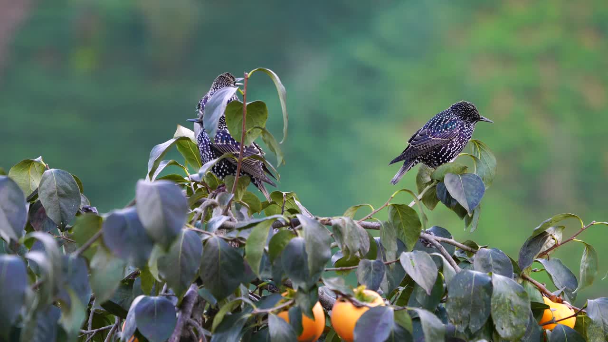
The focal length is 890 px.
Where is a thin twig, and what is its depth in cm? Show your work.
Position in the image: (242, 142)
Endpoints: (225, 213), (248, 73)
Apparent size = sqrt((248 - 225)**2 + (213 - 73)**2) = 142 px
True size ~ 21.5 cm
Distance = focal length * true size / apparent size = 890 * 21.5 / 142 = 134.8 cm
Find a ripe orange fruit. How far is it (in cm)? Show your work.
Position in the image: (309, 324)
Endpoints: (277, 315), (325, 325)
Apparent size = sqrt((325 - 277)**2 + (325 - 315)**2) = 49 px
True size ~ 7.0 cm
Distance = focal length * true size / apparent size = 890 * 7.0 / 49 = 127.1 cm
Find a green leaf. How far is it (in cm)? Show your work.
Position in the image: (280, 97)
Endpoints: (268, 69), (286, 137)
Apparent size = sqrt((286 - 268)**2 + (137 - 69)**2) = 70 px
True size ~ 10.4 cm
Distance = focal length * true size / apparent size = 890 * 10.4 / 70 = 132.2 cm
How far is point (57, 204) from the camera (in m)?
1.493
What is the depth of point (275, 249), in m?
1.248
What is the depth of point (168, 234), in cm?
108.1
